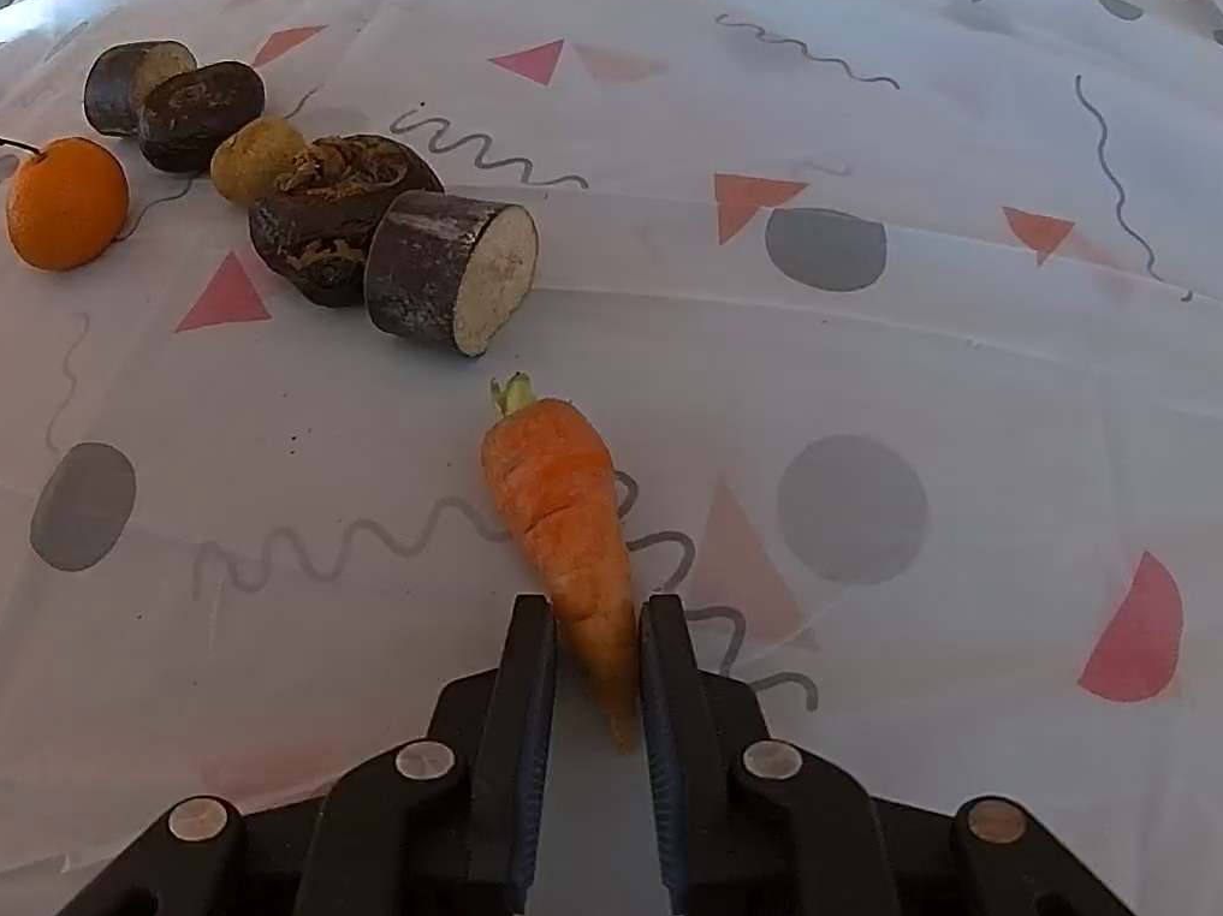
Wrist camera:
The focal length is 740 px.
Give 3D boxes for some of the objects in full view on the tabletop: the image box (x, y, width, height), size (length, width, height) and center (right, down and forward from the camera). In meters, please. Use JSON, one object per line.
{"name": "dark brown wrinkled vegetable", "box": [364, 191, 174, 166], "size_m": [0.029, 0.028, 0.027], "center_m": [-0.033, -0.036, 0.145]}

